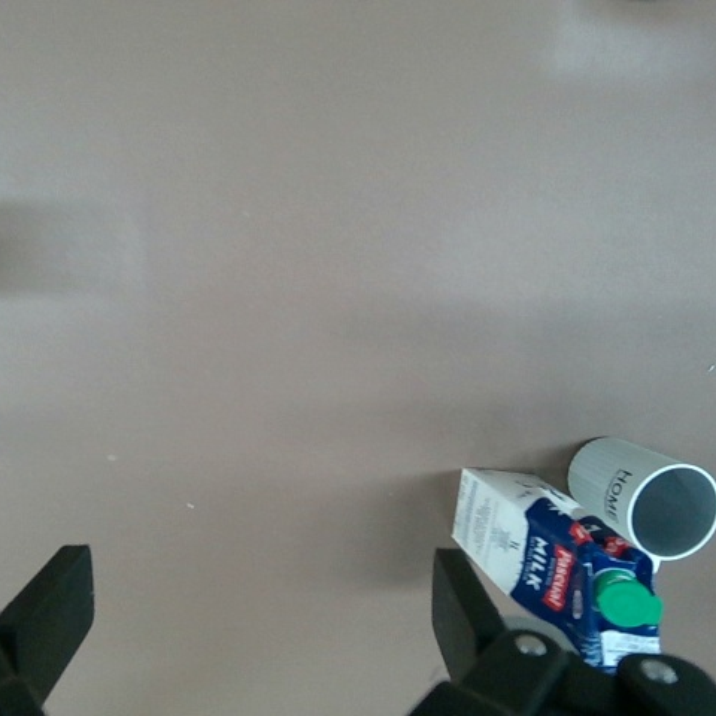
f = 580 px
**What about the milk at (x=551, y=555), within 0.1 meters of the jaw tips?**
no

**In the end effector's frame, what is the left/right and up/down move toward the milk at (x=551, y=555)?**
right 0.191 meters, down 0.096 meters

